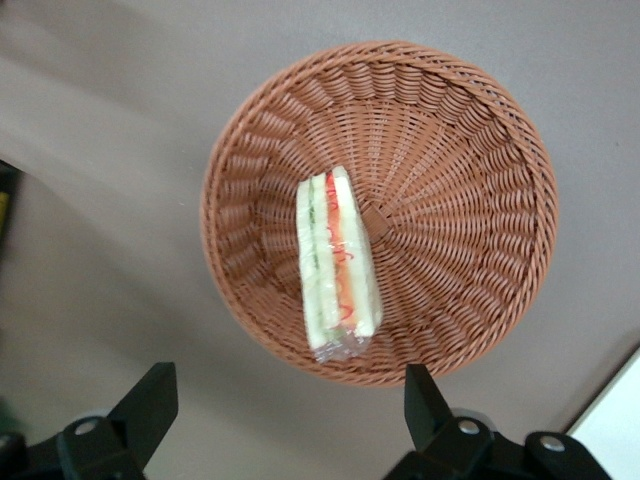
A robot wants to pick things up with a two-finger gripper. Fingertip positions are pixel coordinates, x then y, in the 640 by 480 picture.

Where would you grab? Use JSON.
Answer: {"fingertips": [[295, 300], [375, 266]]}

